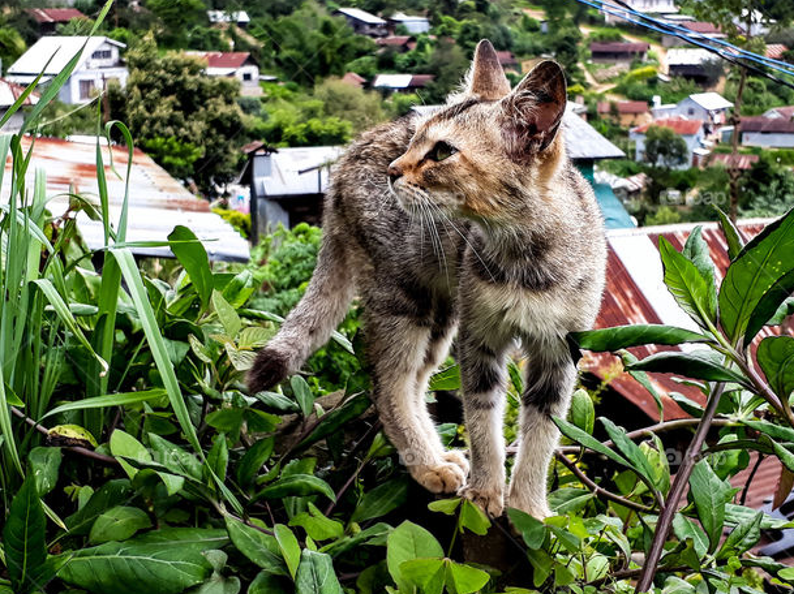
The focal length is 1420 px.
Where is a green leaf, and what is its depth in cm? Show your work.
Location: (144, 564)
Opposite edges: (59, 576), (222, 542)
Apparent size = sqrt((222 - 59)**2 + (576 - 542)**2) = 167 px
True size ~ 9.7 cm
Distance = focal length * true size / apparent size = 1420 * 9.7 / 167 = 82.5 cm
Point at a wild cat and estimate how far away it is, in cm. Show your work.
Location: (462, 271)
Opposite edges: (446, 490), (481, 41)
Apparent size = sqrt((481 - 446)**2 + (490 - 41)**2) = 450 px
True size ~ 31.0 cm
Distance = focal length * true size / apparent size = 1420 * 31.0 / 450 = 97.8 cm
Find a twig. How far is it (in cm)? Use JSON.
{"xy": [676, 499], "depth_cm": 85.0}
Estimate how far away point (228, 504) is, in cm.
89.7
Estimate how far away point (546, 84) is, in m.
0.915
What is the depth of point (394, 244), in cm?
106.6
